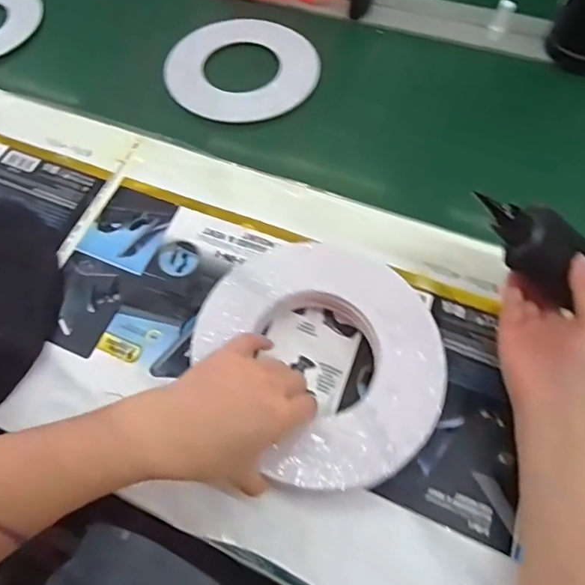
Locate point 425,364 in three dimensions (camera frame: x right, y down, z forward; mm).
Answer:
(97, 49, 447)

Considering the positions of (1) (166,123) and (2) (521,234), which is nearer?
(2) (521,234)

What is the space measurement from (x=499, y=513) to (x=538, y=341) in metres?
0.129

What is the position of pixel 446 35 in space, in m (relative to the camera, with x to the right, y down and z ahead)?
(0.206, -0.357, 0.722)

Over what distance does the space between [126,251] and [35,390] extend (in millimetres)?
154

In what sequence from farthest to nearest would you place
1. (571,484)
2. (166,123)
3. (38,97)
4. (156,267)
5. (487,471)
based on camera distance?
(166,123)
(38,97)
(156,267)
(487,471)
(571,484)

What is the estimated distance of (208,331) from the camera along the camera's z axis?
0.454 metres

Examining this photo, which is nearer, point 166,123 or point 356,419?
point 356,419

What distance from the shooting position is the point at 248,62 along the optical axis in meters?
0.670

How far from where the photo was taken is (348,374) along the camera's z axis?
0.491 m

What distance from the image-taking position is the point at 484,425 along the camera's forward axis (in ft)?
1.578

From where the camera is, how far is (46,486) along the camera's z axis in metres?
0.356

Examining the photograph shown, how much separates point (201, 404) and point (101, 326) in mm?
180

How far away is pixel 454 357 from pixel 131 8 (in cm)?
71.7

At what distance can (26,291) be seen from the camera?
0.491m

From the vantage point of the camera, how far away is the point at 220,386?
37.6 centimetres

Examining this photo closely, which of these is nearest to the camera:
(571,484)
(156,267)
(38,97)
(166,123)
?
(571,484)

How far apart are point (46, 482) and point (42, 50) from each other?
659mm

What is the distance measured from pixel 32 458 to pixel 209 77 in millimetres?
505

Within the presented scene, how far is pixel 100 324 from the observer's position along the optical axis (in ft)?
1.633

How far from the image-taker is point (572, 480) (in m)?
0.415

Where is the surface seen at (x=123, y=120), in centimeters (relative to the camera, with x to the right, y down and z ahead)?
(-30.9, -31.5, 90.4)

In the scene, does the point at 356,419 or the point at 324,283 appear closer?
the point at 356,419
